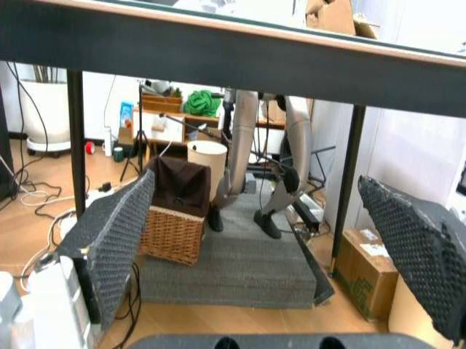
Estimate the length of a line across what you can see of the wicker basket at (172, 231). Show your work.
Real size ≈ 18.6 cm
Edge pixels: (166, 258), (178, 212)
Apparent size = √((178 - 166)² + (258 - 212)²) = 48 px
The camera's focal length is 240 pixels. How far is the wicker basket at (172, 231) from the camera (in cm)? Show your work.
Depth = focal length × real size / apparent size = 240 × 18.6 / 48 = 93.0 cm
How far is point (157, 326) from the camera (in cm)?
90.3
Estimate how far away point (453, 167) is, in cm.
89.1
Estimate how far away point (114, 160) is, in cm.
225.0
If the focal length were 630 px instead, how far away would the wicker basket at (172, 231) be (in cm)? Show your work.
Depth = focal length × real size / apparent size = 630 × 18.6 / 48 = 244.1 cm
